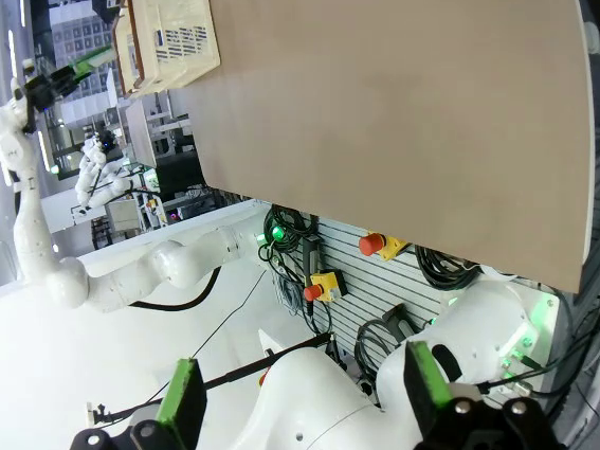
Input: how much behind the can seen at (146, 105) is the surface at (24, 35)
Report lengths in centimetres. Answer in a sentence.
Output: I'd need a view that shows the can, and this one doesn't.
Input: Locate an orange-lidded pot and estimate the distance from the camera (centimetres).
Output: I can't see the orange-lidded pot here.
